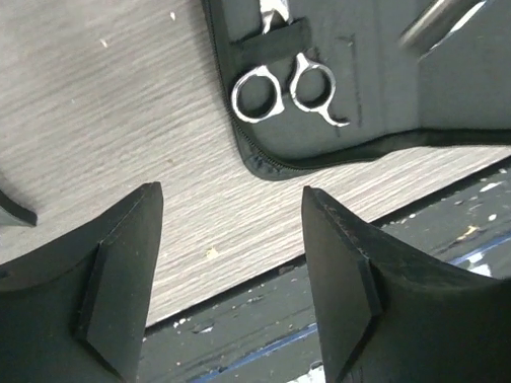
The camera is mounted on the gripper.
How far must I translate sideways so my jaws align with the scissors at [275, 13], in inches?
For the fingers to line up with the scissors at [275, 13], the hand should shift 0.8 in right.
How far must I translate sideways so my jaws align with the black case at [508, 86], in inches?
For the fingers to line up with the black case at [508, 86], the hand should shift 5.7 in right.
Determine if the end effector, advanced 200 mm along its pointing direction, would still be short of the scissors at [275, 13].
Nope
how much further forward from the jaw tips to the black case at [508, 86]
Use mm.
The axial distance from the jaws to the black case at [508, 86] is 85 mm.
